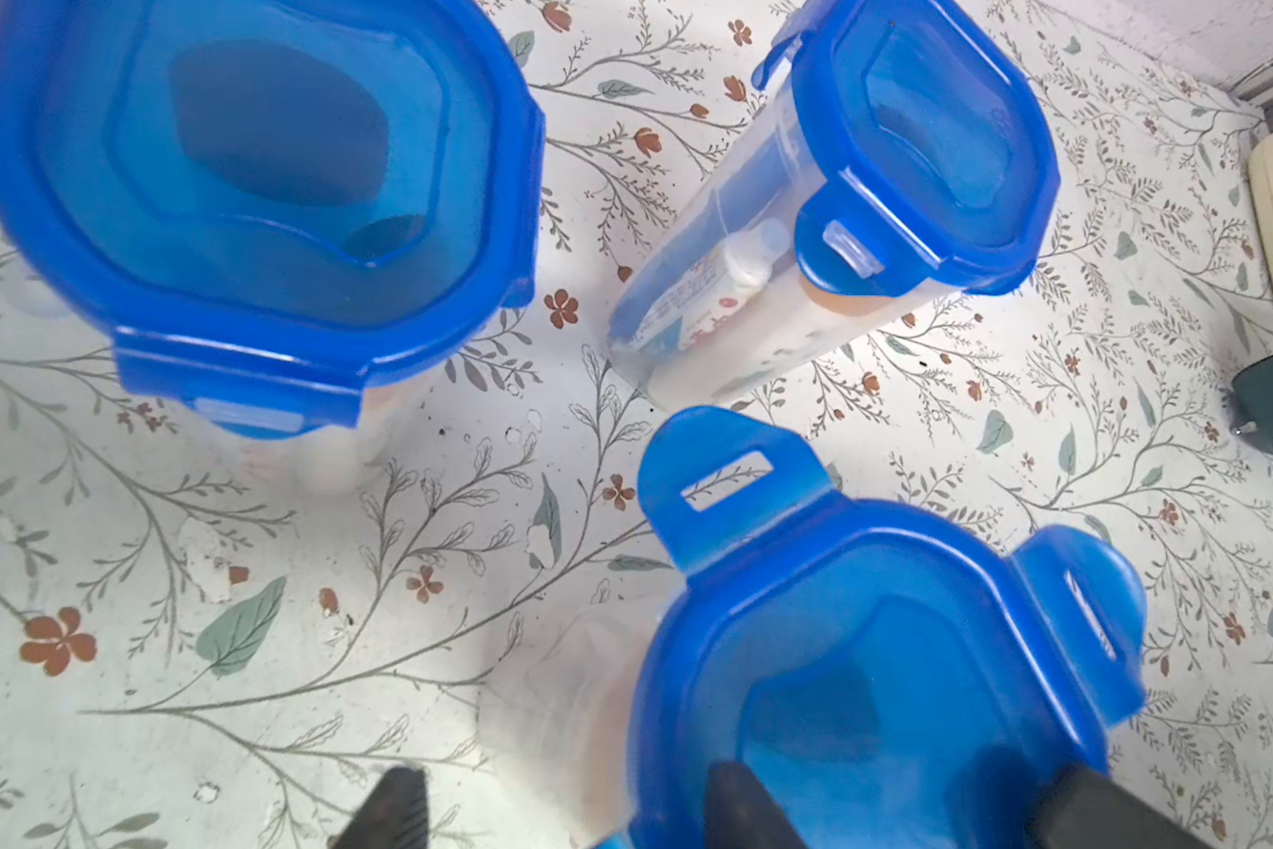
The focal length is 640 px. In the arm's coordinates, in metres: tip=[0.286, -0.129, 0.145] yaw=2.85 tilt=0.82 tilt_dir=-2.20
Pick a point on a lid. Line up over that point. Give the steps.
Lid: at (253, 232)
Spot straight below the gripper: (442, 708)
Offset right in the picture ≈ -0.055 m
Offset up in the picture ≈ 0.079 m
Picture right, in the arm's axes = (cos(yaw), sin(yaw)) = (cos(2.85), sin(2.85)) = (-0.958, 0.287)
Picture up, in the arm's axes = (-sin(yaw), cos(yaw)) = (-0.287, -0.958)
Move = offset right · picture right + offset up · picture up = -0.055 · (-0.958, 0.287) + 0.079 · (-0.287, -0.958) = (0.030, -0.091) m
New position = tip + move = (0.286, -0.129) + (0.030, -0.091) = (0.316, -0.220) m
Distance to move = √(0.030² + (-0.091)²) = 0.096 m
Lined up to begin with (within 0.02 m)? 0.096 ≥ 0.02, so no
